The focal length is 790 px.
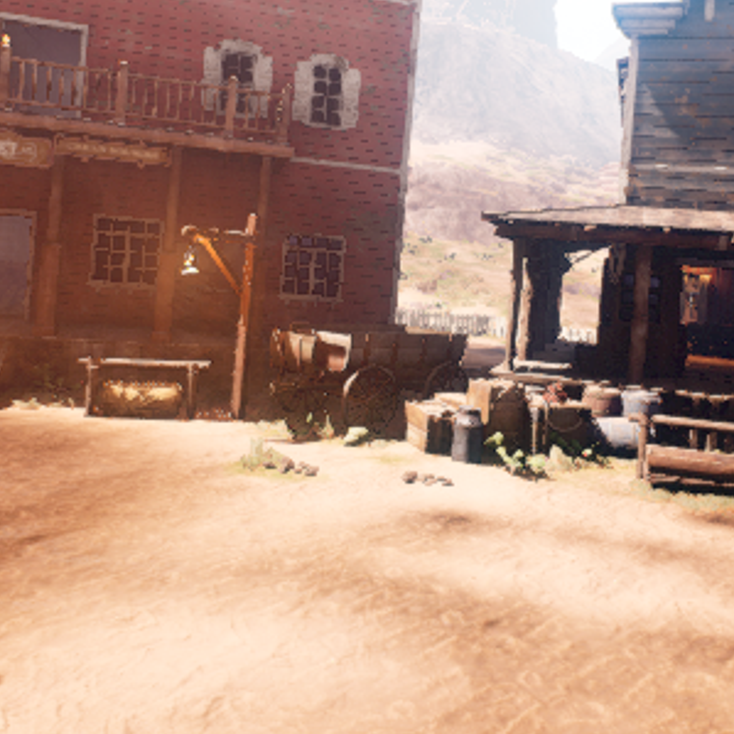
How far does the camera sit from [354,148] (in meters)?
17.9

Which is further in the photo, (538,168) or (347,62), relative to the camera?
(538,168)

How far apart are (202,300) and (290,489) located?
7.98m

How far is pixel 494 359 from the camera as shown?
85.0ft

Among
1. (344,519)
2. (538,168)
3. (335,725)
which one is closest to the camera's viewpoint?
(335,725)

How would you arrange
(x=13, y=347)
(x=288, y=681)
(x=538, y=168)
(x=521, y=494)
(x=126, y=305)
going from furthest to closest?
(x=538, y=168) > (x=126, y=305) > (x=13, y=347) > (x=521, y=494) > (x=288, y=681)

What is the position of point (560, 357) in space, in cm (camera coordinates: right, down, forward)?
(440, -29, 1735)

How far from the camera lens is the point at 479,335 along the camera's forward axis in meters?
34.5

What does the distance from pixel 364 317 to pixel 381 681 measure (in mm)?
13487

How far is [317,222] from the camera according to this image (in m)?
18.0

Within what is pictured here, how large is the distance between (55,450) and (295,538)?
443 centimetres

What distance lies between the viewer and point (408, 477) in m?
10.4

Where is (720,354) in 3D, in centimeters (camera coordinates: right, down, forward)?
(957, -38, 2043)

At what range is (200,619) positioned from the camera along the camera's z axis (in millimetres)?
6201

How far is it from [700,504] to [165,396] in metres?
8.18

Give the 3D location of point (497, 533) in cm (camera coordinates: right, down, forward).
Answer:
(141, 170, 843)

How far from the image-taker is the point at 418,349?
44.0 feet

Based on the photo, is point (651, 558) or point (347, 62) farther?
point (347, 62)

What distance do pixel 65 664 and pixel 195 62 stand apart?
14.5 meters

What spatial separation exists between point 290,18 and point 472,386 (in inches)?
406

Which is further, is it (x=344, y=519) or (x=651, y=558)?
(x=344, y=519)

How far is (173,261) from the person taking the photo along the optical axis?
587 inches

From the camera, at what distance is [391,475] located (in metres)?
10.6
